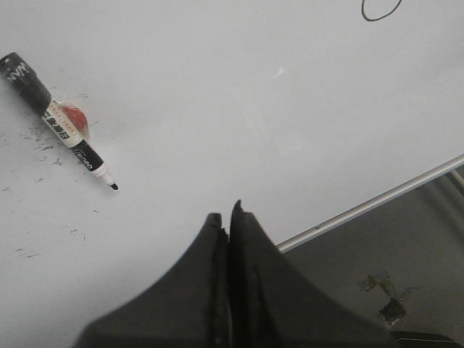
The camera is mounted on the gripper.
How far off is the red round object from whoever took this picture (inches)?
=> Roughly 11.9 inches
